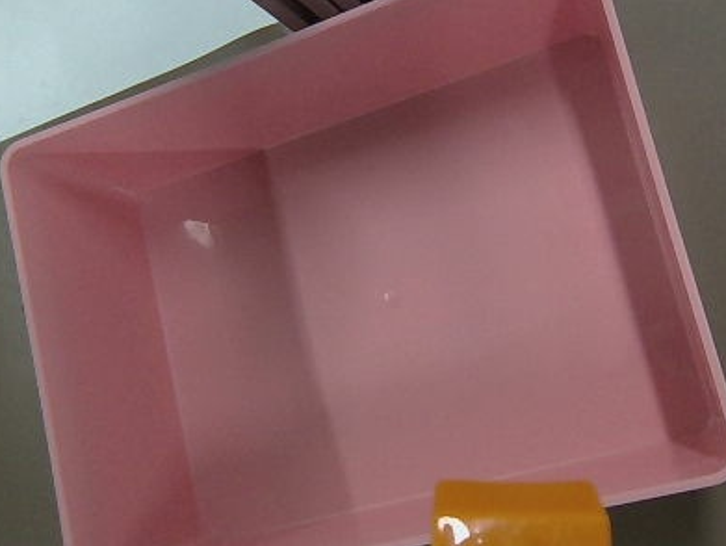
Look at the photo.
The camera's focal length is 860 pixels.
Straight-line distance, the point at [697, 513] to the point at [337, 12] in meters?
Roughly 0.324 m.
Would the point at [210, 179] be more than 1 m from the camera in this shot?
No.
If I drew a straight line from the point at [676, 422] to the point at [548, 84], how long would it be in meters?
Roughly 0.192 m.
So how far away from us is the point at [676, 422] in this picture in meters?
Roughly 0.421 m.
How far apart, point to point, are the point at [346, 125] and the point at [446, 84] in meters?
Roughly 0.064 m.
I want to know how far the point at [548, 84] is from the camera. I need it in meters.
Roughly 0.461 m.
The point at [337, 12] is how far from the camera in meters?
Roughly 0.473 m.
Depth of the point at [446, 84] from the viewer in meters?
Roughly 0.485 m.
